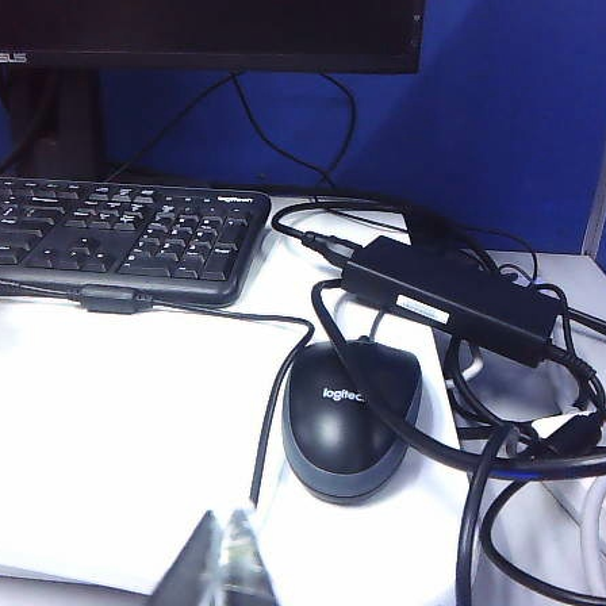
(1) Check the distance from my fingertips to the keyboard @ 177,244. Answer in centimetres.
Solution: 35.2 centimeters
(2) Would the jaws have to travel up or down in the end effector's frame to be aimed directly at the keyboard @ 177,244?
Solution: down
